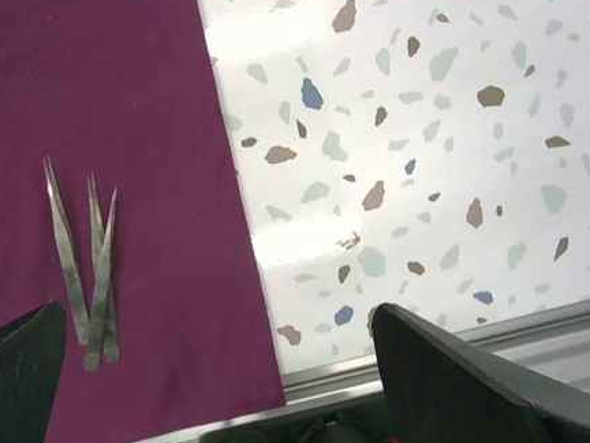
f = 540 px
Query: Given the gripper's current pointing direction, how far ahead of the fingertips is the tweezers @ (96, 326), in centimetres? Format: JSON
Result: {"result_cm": 11.8}
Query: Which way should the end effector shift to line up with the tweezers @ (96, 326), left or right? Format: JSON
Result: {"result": "left"}
